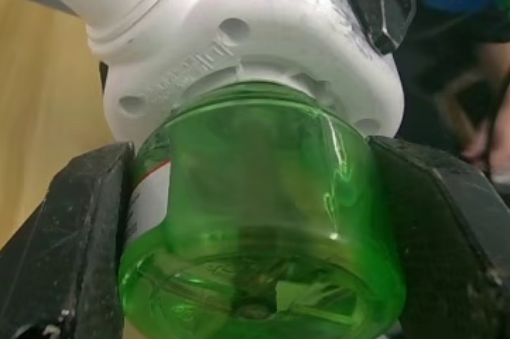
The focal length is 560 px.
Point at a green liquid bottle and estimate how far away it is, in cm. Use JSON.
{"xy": [263, 228], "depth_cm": 6.9}
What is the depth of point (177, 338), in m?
0.085
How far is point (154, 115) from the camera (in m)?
0.110
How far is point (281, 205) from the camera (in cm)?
7.1
